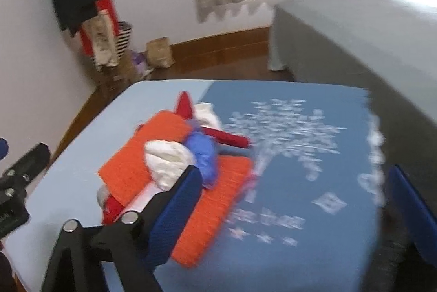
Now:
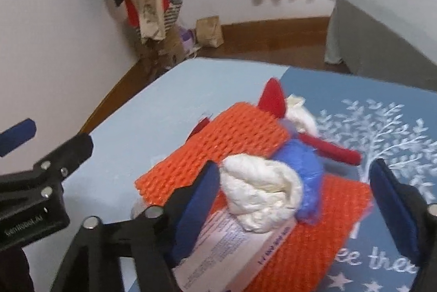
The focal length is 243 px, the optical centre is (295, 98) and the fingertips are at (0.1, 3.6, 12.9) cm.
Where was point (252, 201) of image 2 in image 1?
[161, 167]
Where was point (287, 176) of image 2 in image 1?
[179, 149]
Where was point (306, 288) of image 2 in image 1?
[207, 234]
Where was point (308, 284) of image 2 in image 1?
[208, 231]
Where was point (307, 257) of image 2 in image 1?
[208, 212]
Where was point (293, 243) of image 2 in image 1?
[200, 203]
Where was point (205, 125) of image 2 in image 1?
[140, 128]
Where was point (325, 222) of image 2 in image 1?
[221, 187]
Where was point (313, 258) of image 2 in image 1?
[212, 212]
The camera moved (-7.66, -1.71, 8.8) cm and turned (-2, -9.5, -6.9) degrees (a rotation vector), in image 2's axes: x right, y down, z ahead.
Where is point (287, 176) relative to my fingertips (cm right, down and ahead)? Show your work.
In image 1: (179, 149)
Lens distortion: too large to triangulate
Depth ≈ 14.4 cm
Right of the camera ≈ -0.5 cm
Down from the camera ≈ 4.8 cm
From the fingertips = (right, down, depth) − fingertips = (-0.5, 4.8, 14.4) − (0.1, 3.6, 12.9) = (-0.6, 1.2, 1.5) cm
If I closed now, would that point be between the fingertips? maybe
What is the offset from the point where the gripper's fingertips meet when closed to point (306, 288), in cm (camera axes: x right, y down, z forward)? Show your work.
In image 1: (207, 234)
Lens distortion: too large to triangulate
Depth ≈ 13.4 cm
Right of the camera ≈ 0.8 cm
Down from the camera ≈ 13.6 cm
From the fingertips = (right, down, depth) − fingertips = (0.8, 13.6, 13.4) − (0.1, 3.6, 12.9) = (0.7, 10.0, 0.5) cm
If I closed now, would that point be between the fingertips? no
